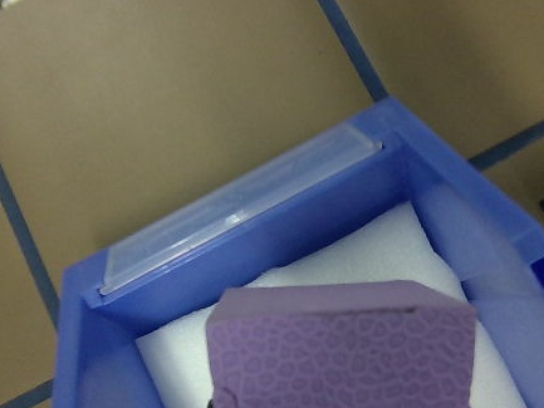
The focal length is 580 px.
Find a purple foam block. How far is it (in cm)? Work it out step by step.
Pixel: (343, 379)
Endpoints: (214, 401), (467, 401)
Size in the image = 467 - 214 = 253 px
True size ≈ 5.8 cm
Distance from the camera = focal length * true size / size in the image = 580 * 5.8 / 253 = 13.3 cm
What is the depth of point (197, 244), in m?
0.329
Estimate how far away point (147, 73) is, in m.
0.421
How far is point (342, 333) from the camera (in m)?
0.130
